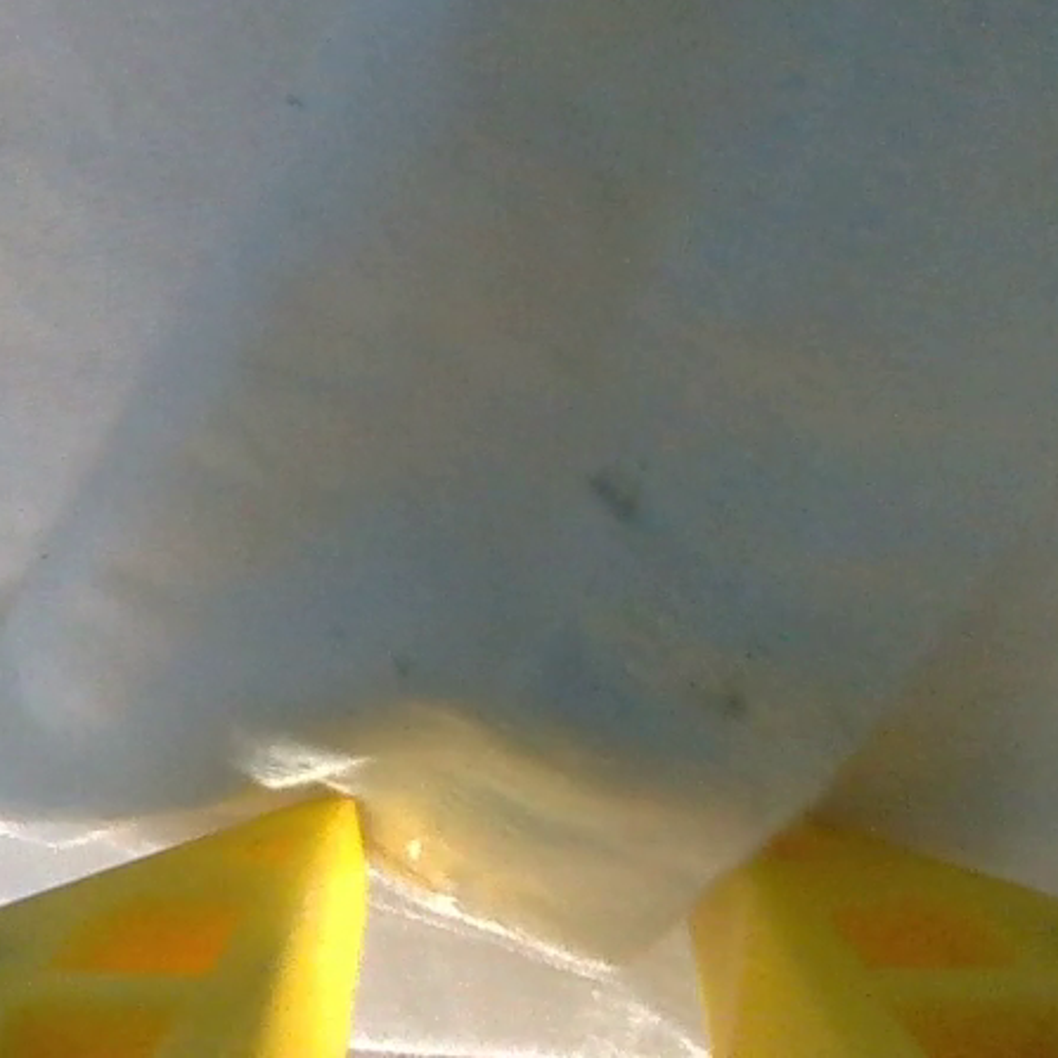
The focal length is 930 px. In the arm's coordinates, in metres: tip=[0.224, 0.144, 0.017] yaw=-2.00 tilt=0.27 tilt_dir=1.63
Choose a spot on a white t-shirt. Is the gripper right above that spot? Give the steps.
White t-shirt: pixel (578, 275)
Where the gripper would land: (530, 819)
Error right in the image ≈ 0.002 m
Error up in the image ≈ 0.057 m
Image right, in the arm's axes = (cos(yaw), sin(yaw)) = (cos(-2.00), sin(-2.00)) = (-0.416, -0.909)
Image up, in the arm's axes = (-sin(yaw), cos(yaw)) = (0.909, -0.416)
Move = error right × image right + error up × image up = 0.002 × (-0.416, -0.909) + 0.057 × (0.909, -0.416) = (0.051, -0.026) m
Target = tip + move = (0.224, 0.144) + (0.051, -0.026) = (0.275, 0.118) m
Distance to move = √(0.051² + (-0.026)²) = 0.057 m
Lined up (within 0.02 m)? 0.057 ≥ 0.02, so no
